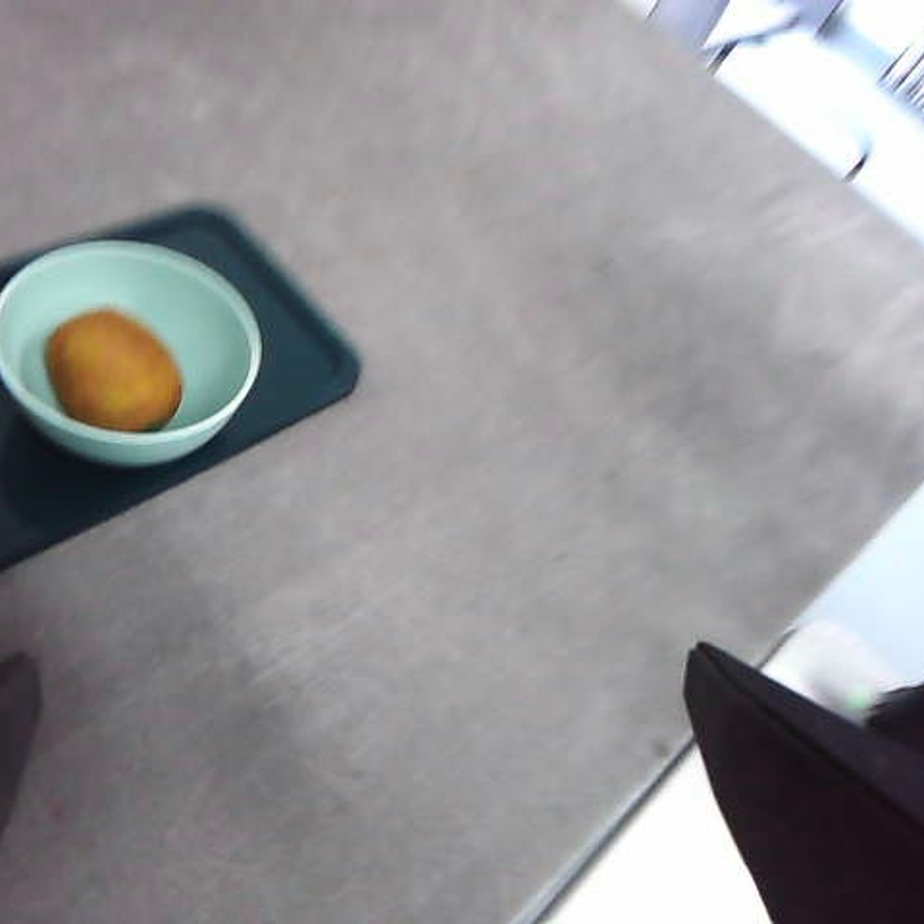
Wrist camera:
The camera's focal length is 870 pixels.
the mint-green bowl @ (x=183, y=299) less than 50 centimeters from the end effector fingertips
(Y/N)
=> Y
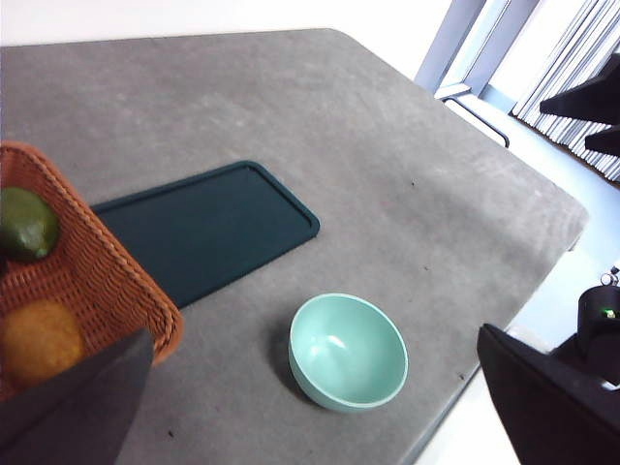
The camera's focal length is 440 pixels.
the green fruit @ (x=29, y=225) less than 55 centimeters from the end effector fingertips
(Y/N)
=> Y
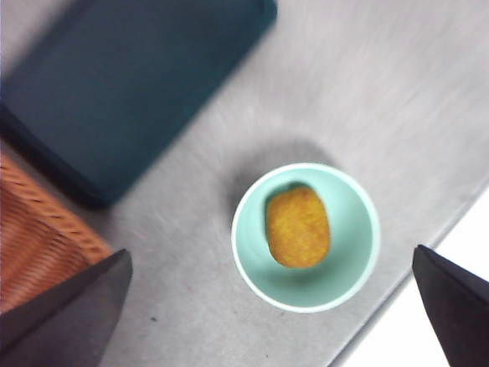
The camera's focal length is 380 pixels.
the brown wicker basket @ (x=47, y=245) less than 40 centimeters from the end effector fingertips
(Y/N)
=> Y
